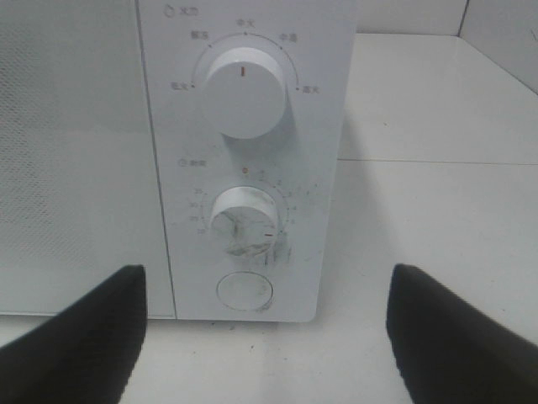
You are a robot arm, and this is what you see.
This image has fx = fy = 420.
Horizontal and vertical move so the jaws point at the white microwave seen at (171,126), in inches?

1.8in left, 1.0in up.

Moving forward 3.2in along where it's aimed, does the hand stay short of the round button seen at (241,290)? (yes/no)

Yes.

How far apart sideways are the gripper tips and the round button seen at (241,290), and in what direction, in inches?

0.6in left.

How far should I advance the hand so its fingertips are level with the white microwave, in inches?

Around 4.0in.

